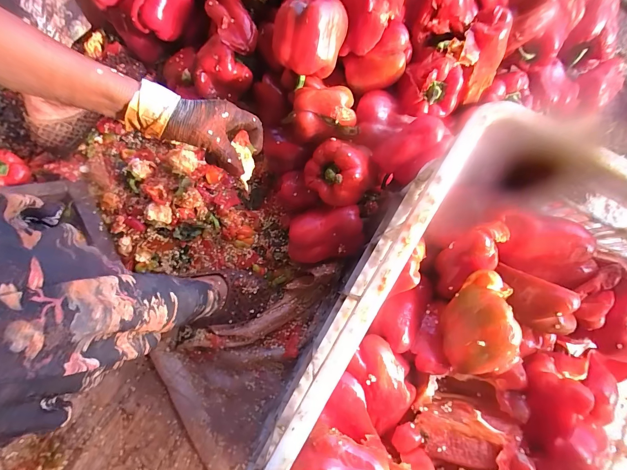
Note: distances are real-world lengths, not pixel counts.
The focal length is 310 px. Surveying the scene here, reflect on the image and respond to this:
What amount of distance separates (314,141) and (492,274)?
308 millimetres

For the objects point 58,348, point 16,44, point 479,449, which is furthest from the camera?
point 479,449

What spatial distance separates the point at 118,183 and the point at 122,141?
0.275ft

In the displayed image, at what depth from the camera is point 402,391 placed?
339 millimetres

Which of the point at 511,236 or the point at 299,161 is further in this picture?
the point at 299,161

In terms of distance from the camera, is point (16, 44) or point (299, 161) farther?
point (299, 161)

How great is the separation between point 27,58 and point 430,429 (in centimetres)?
54.9

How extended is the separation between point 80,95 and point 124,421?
490mm

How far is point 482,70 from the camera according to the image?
1.534 ft

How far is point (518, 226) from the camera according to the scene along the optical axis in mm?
348

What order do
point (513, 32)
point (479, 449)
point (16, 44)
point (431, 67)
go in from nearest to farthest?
point (16, 44), point (479, 449), point (431, 67), point (513, 32)

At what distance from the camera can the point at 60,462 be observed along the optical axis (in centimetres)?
48.9

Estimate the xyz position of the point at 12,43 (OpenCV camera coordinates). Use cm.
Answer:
(-27.3, -17.5, 28.0)

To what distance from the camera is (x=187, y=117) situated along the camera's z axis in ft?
1.144

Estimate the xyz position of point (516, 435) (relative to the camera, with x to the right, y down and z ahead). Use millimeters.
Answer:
(211, 209, 320)

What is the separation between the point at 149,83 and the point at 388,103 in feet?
1.069

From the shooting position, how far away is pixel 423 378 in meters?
0.371

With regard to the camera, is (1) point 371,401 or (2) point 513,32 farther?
(2) point 513,32

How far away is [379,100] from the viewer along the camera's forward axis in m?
0.467

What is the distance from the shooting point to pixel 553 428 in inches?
12.51

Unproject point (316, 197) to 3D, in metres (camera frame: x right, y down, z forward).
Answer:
(0.006, -0.061, 0.502)

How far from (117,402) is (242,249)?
1.045ft

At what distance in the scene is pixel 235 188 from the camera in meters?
0.566
